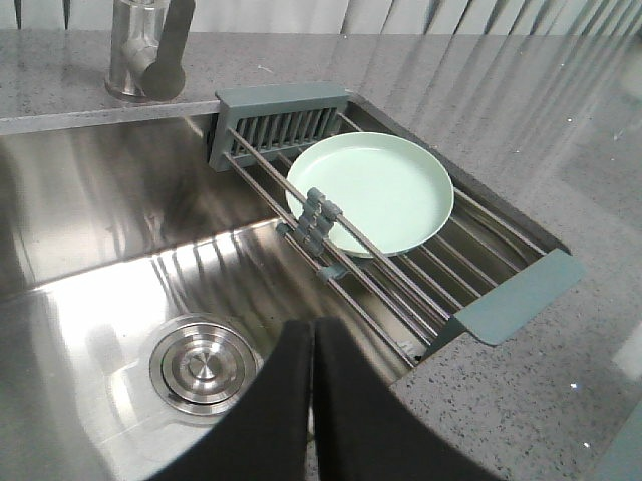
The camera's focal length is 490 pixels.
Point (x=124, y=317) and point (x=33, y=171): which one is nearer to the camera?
point (x=33, y=171)
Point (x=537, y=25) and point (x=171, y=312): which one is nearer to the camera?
point (x=171, y=312)
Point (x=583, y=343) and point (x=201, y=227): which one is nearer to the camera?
point (x=583, y=343)
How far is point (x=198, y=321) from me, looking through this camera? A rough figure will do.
~0.54 m
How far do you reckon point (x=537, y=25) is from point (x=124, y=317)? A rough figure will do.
~1.19 m
